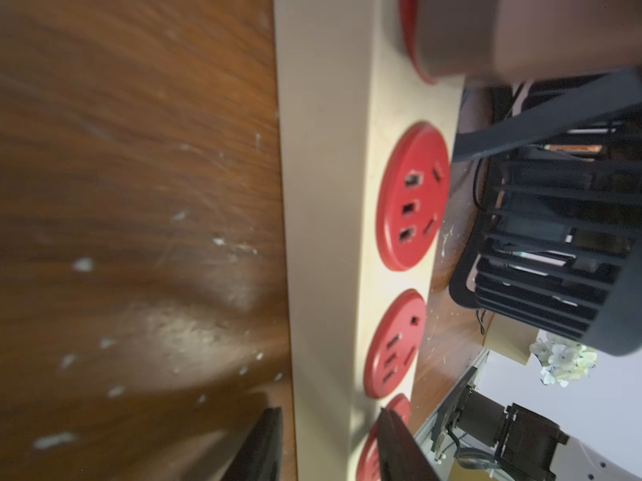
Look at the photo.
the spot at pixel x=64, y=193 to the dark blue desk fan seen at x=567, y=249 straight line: 16.1 cm
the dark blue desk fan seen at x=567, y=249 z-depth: 11.1 cm
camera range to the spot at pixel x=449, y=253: 19.9 cm
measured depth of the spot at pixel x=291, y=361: 9.8 cm
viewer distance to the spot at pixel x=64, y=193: 4.9 cm
